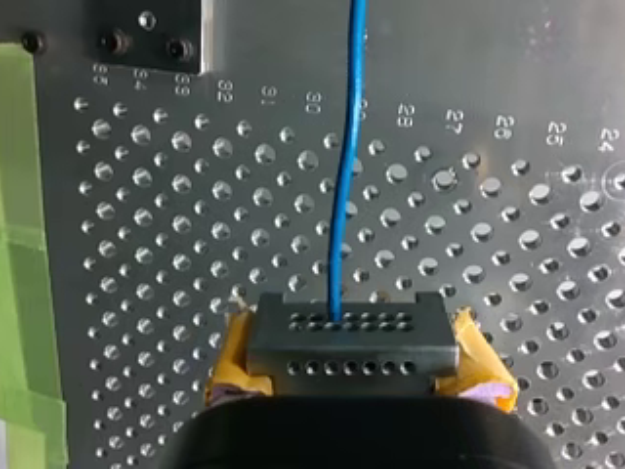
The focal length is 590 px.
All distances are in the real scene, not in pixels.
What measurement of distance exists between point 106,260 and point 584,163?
230mm

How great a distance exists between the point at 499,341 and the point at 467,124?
0.327ft

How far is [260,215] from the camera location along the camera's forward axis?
10.84 inches

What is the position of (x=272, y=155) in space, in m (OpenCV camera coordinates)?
(-0.018, -0.035, 0.265)

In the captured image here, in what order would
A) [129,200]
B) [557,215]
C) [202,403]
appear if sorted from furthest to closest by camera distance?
[202,403]
[129,200]
[557,215]

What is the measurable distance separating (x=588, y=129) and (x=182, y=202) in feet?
0.593

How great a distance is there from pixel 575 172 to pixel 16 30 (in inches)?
9.95

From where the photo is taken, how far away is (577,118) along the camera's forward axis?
22.7cm

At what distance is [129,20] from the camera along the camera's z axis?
0.258 meters

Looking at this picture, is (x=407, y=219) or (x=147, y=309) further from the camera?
(x=147, y=309)

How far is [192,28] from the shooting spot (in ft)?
0.826

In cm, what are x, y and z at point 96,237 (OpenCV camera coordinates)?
(-10.8, 0.2, 30.2)

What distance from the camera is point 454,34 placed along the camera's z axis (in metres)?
0.230

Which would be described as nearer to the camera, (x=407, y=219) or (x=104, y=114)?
(x=407, y=219)

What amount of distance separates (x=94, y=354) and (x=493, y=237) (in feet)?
0.725

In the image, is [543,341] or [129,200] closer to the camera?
[543,341]

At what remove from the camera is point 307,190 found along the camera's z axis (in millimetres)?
266

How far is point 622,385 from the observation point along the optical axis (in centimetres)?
25.6

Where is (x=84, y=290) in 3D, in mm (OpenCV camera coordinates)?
(-119, 29, 315)

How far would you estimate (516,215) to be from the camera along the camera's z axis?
0.807 feet

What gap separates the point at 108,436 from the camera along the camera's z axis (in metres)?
0.344

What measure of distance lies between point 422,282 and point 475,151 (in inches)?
2.50

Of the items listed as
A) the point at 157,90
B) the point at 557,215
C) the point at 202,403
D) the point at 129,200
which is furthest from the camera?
the point at 202,403
